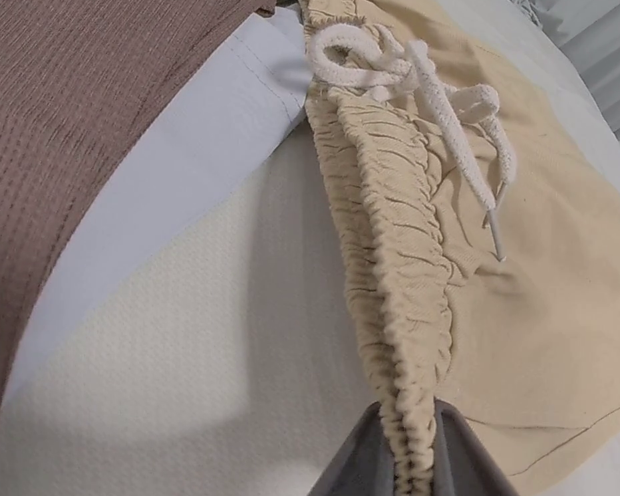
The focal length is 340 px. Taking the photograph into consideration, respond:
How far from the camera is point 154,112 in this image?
10.0 centimetres

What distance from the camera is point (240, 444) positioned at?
9.4 cm

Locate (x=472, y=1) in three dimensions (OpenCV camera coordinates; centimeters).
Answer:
(27.6, -46.1, 49.5)

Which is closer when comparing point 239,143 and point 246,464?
point 246,464

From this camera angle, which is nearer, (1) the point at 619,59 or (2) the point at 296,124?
(2) the point at 296,124

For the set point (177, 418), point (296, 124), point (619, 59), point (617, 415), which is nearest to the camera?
point (177, 418)

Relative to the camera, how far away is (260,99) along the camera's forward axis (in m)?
0.13

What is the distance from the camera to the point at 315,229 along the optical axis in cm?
14.0

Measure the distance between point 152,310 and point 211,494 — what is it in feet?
0.17

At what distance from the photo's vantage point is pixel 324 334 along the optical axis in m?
0.12

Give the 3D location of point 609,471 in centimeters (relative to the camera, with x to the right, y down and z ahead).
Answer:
(18.8, 16.0, 15.1)

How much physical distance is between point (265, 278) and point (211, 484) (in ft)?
0.21

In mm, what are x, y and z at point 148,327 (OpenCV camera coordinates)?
(-47, 23, 98)

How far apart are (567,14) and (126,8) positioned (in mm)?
1631

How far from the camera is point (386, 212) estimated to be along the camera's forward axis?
10.4 centimetres

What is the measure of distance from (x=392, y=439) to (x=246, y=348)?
0.05 meters

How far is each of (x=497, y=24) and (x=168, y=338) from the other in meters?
0.73

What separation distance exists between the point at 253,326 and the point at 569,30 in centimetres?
170.5

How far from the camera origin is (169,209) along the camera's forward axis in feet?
0.35

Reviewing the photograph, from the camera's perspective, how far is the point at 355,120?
0.12m

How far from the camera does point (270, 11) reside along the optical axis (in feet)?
0.47

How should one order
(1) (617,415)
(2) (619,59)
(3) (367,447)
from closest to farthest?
(3) (367,447) < (1) (617,415) < (2) (619,59)

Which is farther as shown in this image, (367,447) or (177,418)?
(177,418)
